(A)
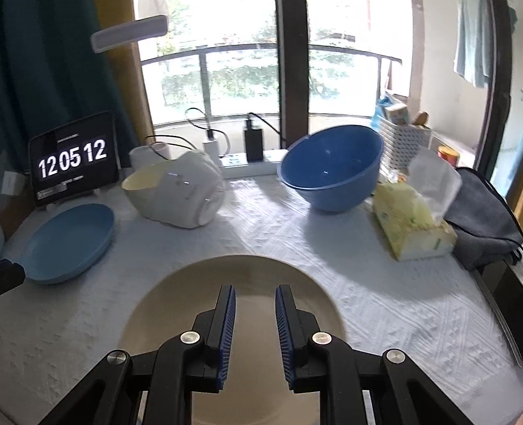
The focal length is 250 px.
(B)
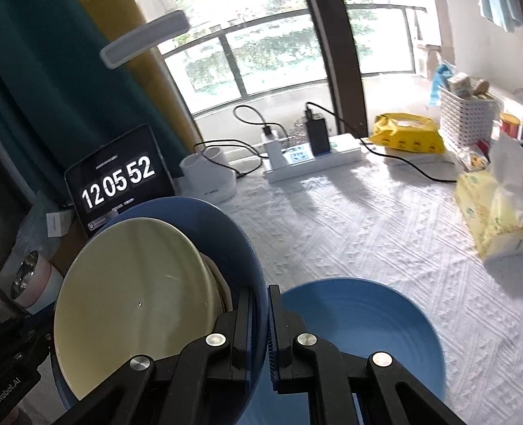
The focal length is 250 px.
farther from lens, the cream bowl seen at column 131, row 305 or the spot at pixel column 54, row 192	spot at pixel column 54, row 192
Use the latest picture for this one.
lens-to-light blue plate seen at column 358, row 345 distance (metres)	0.20
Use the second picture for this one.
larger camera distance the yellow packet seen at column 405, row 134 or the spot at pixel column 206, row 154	spot at pixel column 206, row 154
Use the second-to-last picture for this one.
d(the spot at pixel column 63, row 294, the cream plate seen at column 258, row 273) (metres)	0.27
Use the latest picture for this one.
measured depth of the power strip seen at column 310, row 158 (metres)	0.43
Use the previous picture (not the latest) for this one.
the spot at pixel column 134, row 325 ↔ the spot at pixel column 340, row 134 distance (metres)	0.40
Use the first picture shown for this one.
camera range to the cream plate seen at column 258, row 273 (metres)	0.25
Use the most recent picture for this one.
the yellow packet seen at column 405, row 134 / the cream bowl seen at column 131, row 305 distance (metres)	0.44
